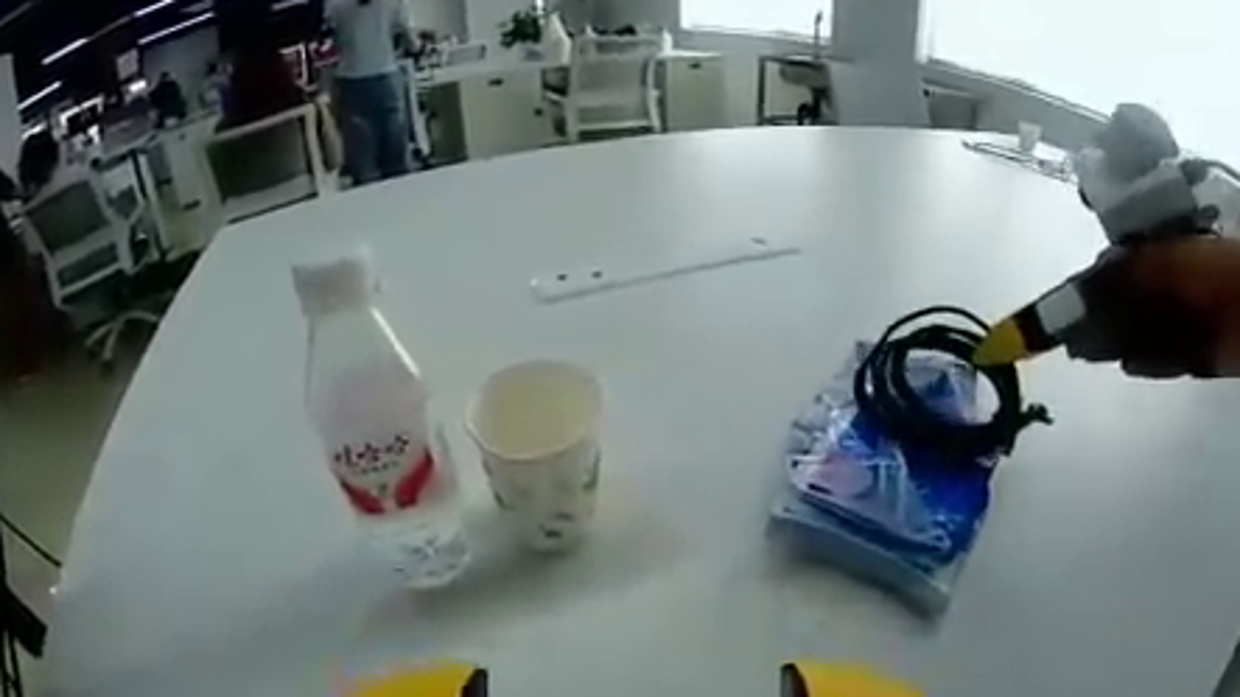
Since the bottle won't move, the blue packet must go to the left in the image to meet it.
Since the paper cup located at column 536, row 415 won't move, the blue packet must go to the left in the image to meet it.
